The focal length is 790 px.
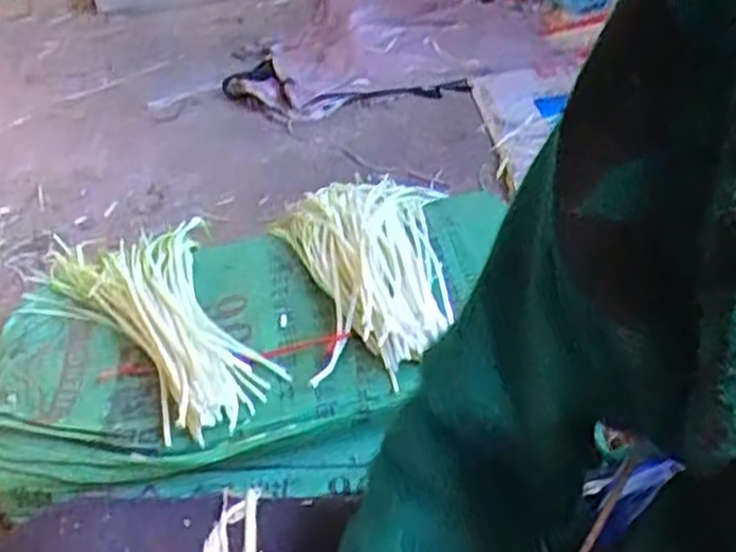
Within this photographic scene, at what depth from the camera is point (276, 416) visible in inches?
31.43

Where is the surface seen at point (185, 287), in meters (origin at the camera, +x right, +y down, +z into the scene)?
(-0.212, 0.013, 0.916)

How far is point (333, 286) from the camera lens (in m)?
0.928

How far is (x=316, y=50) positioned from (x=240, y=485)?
1.455m

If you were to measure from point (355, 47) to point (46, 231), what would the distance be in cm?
89.0

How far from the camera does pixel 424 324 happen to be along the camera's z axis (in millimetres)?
820

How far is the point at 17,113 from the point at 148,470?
129.8 cm

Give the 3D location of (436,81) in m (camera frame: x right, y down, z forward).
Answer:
(0.159, -0.452, 1.833)

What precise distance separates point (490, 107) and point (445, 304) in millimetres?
922

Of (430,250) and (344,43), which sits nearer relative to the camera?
(430,250)

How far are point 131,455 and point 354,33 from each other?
1.446 m

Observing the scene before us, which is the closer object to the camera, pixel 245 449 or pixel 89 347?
pixel 245 449

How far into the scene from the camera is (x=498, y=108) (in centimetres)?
166.2

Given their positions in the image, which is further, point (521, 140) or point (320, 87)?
point (320, 87)

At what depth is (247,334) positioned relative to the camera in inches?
34.93

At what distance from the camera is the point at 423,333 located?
80.4cm

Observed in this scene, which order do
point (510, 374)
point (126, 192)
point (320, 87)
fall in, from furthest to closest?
point (320, 87) → point (126, 192) → point (510, 374)

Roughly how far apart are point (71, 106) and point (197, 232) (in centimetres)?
88.9

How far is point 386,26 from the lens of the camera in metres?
2.015

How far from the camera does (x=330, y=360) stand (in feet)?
2.728

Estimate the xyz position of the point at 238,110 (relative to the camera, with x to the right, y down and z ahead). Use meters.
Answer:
(-0.296, -0.378, 1.798)

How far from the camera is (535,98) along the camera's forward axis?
5.479 ft

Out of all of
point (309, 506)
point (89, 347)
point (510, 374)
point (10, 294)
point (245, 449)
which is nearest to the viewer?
point (510, 374)
